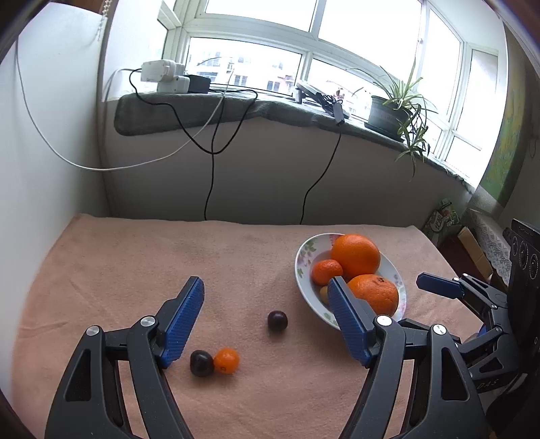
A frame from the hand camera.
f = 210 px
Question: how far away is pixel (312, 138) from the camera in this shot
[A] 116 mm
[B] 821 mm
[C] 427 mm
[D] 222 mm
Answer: C

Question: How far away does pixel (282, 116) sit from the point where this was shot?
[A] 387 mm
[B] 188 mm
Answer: A

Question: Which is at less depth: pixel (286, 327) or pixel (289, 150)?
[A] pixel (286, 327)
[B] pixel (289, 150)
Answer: A

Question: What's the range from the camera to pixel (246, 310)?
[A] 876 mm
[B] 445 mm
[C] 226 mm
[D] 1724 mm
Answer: C

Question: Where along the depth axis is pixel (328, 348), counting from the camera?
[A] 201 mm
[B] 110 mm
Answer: A

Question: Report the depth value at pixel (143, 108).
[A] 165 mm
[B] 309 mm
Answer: B

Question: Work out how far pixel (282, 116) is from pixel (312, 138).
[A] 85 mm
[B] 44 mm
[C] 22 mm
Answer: A

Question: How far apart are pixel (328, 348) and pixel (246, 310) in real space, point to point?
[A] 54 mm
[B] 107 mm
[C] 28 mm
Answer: B

